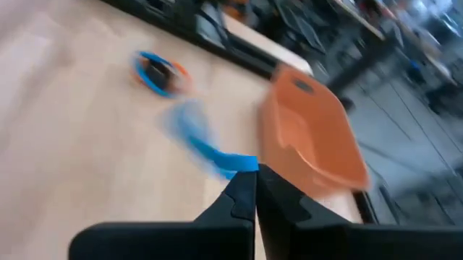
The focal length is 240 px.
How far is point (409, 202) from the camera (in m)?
2.50
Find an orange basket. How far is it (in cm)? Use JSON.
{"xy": [311, 152], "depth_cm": 43.0}
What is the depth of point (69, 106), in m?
0.24
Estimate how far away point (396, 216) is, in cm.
221.4
